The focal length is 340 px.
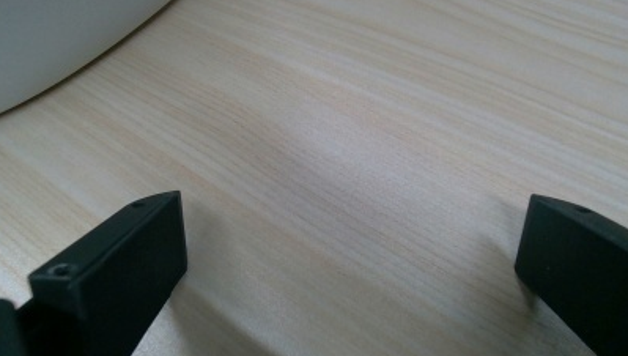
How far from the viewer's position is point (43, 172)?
112mm

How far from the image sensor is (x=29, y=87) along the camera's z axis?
0.12m

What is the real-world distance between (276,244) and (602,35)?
15.6 centimetres

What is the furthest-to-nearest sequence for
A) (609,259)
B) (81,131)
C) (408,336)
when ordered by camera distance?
(81,131) → (408,336) → (609,259)

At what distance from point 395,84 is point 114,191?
0.10 meters

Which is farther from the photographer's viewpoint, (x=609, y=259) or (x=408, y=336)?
(x=408, y=336)

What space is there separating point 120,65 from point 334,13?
8.9cm

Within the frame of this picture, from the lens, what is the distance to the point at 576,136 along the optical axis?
11.8 centimetres

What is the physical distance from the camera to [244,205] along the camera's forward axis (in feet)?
0.35

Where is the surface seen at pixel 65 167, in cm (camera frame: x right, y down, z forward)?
(-8.2, -0.3, 11.3)

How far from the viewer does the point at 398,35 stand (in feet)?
0.46

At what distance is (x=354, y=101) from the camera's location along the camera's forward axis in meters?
0.12

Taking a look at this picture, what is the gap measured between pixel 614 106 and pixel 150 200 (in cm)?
15.6

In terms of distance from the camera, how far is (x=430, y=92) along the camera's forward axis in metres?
0.13

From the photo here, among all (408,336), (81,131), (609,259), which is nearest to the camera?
(609,259)

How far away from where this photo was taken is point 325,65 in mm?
132

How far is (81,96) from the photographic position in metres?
0.13

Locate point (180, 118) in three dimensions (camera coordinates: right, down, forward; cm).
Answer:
(-4.7, -2.1, 12.2)

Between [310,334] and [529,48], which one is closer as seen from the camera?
[310,334]

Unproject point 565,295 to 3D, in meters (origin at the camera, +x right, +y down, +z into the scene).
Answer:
(0.052, 0.024, 0.070)

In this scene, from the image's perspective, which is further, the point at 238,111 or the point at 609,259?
the point at 238,111

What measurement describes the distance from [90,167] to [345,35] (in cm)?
10.6

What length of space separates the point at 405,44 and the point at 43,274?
134 mm
